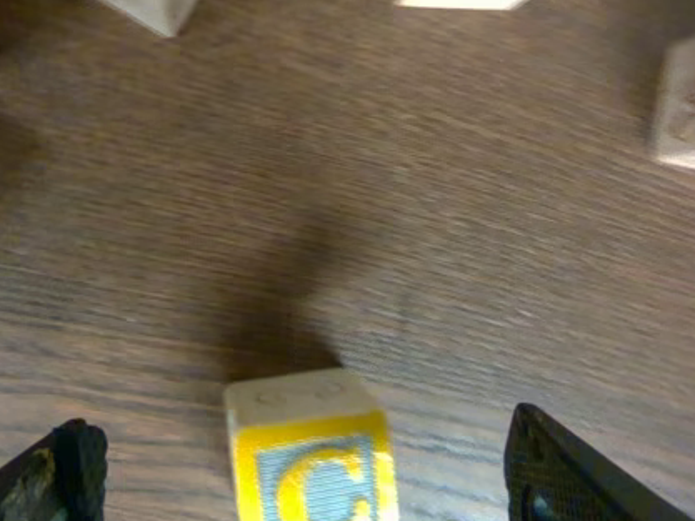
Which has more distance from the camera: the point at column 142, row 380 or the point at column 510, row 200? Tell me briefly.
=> I'd go with the point at column 510, row 200.
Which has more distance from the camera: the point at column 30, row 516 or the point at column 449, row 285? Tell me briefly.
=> I'd go with the point at column 449, row 285.
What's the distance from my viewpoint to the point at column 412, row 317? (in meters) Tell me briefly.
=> 0.137 m from the camera.
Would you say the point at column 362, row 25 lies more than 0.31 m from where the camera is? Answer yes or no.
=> no
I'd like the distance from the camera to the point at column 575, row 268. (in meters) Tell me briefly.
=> About 0.147 m from the camera.
